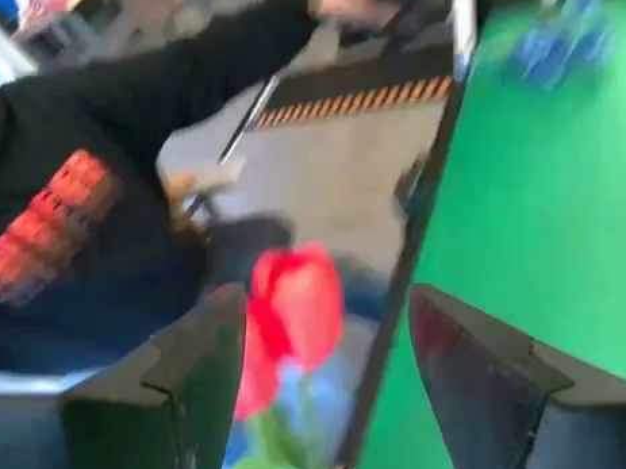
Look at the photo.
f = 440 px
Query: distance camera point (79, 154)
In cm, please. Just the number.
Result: 56.7
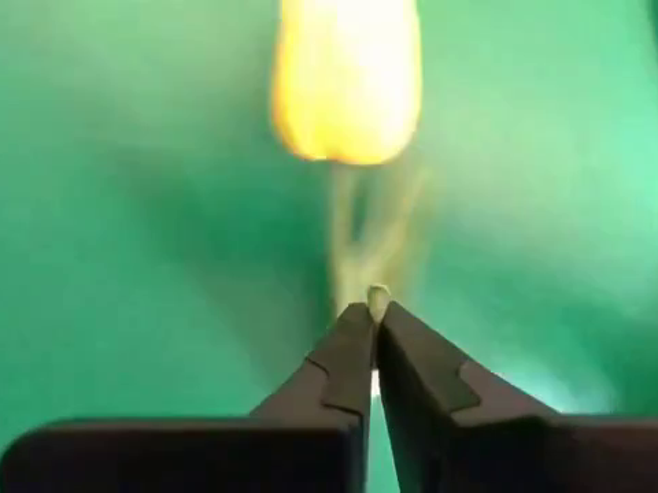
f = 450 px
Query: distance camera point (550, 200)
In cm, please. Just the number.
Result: 15.7
